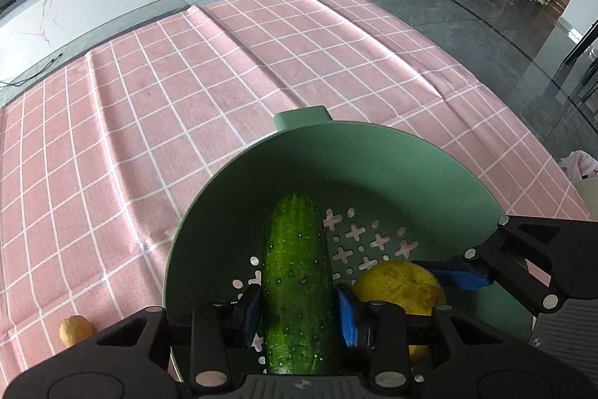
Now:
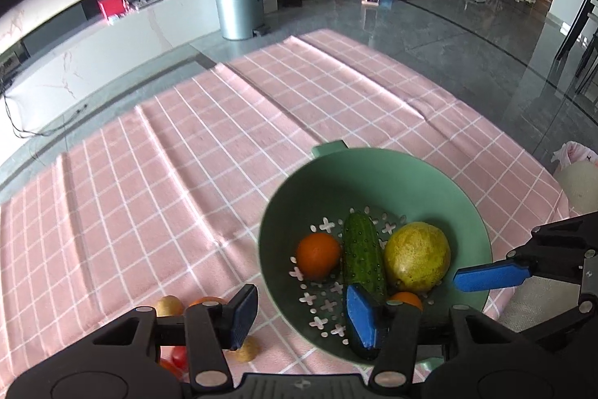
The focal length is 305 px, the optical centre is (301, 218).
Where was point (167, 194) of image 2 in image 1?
[93, 166]
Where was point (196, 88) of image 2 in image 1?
[158, 33]
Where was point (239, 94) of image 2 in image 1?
[208, 41]
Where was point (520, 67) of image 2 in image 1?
[526, 63]
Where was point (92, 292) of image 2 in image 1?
[2, 291]
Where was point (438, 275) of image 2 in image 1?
hidden
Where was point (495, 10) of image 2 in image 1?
[505, 3]
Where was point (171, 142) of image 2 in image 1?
[112, 97]
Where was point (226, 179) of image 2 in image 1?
[168, 150]
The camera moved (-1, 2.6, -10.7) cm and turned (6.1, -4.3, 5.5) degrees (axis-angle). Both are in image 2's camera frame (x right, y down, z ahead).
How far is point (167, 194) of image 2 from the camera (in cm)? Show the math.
In image 1: (93, 166)
Lens distortion: too large to triangulate
Depth ≈ 36.1 cm
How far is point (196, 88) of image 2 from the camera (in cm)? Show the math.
In image 1: (158, 33)
Lens distortion: too large to triangulate
Depth ≈ 48.1 cm
